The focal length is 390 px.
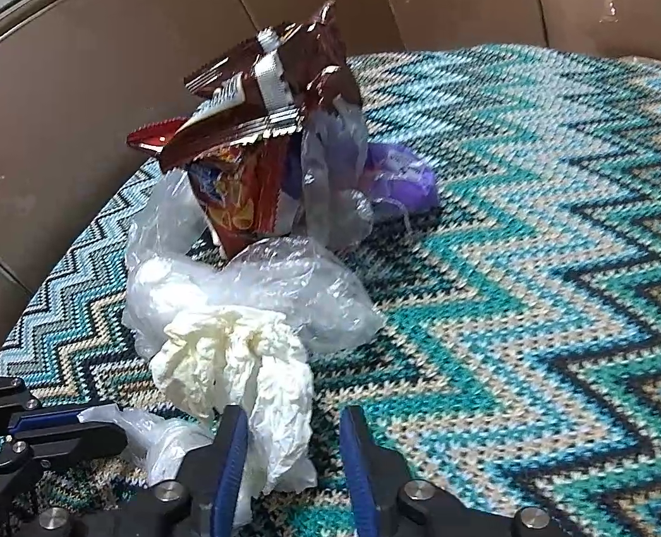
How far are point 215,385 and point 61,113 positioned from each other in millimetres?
442

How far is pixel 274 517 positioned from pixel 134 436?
0.066 meters

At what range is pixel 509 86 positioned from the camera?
0.256 m

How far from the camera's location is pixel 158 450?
11.8cm

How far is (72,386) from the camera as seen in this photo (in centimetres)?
19.9

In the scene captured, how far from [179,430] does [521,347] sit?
0.422 feet

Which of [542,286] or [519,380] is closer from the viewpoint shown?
[519,380]

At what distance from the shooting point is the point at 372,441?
0.321ft

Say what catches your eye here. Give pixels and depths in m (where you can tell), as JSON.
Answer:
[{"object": "purple bag", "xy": [394, 177], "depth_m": 0.176}, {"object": "red snack bag", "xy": [261, 151], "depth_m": 0.143}, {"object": "small clear plastic wad", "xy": [167, 436]}, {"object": "crumpled white tissue", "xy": [236, 360], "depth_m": 0.115}, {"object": "clear plastic bag", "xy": [274, 284]}]

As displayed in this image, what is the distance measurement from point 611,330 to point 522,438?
56 mm

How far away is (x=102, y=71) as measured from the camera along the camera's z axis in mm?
394

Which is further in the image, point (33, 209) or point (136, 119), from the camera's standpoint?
point (136, 119)

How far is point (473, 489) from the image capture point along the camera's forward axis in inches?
4.03

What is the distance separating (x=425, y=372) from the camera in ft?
0.448

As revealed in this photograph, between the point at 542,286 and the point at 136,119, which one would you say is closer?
the point at 542,286

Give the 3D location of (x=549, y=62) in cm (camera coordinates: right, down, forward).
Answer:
(19.3, -18.6, 26.6)

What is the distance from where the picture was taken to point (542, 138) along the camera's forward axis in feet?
0.670

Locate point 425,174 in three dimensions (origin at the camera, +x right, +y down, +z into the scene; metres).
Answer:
(0.047, -0.046, 0.183)
